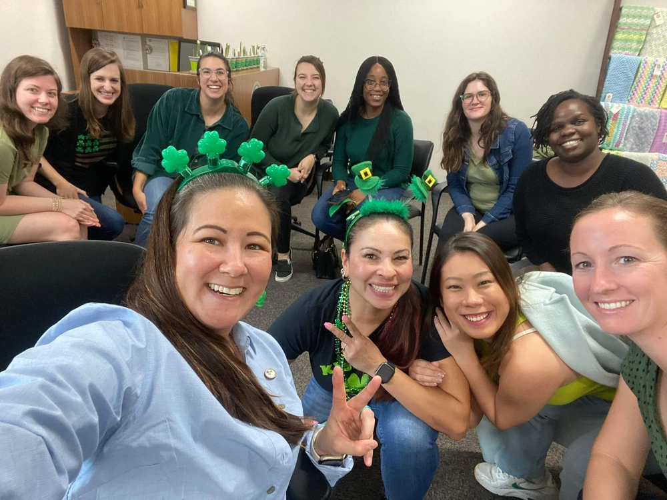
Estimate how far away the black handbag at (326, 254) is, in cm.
294.3
